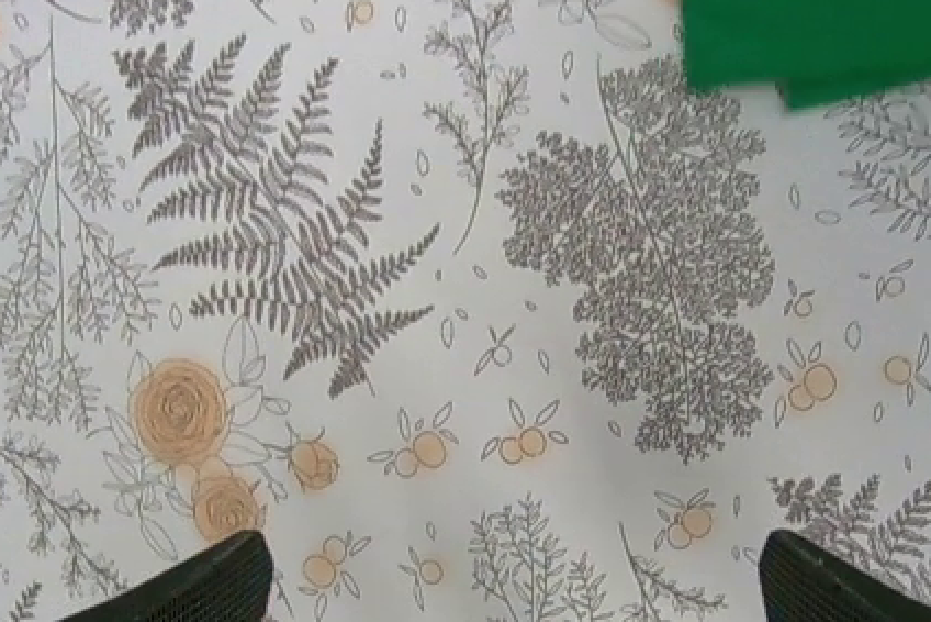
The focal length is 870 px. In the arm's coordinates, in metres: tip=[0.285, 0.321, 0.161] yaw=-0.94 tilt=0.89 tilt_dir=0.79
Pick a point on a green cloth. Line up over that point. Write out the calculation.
Green cloth: pixel (831, 1)
Going straight down, the gripper lands at: (602, 497)
Gap right in the picture ≈ 0.072 m
Gap up in the picture ≈ 0.156 m
Picture right, in the arm's axes = (cos(yaw), sin(yaw)) = (cos(-0.94), sin(-0.94)) = (0.590, -0.808)
Picture up, in the arm's axes = (-sin(yaw), cos(yaw)) = (0.808, 0.590)
Move = gap right × picture right + gap up × picture up = 0.072 × (0.590, -0.808) + 0.156 × (0.808, 0.590) = (0.169, 0.034) m
Goal = tip + move = (0.285, 0.321) + (0.169, 0.034) = (0.454, 0.355) m
Distance to move = √(0.169² + 0.034²) = 0.172 m
Lined up before the move (within 0.02 m)? 0.172 ≥ 0.02, so no
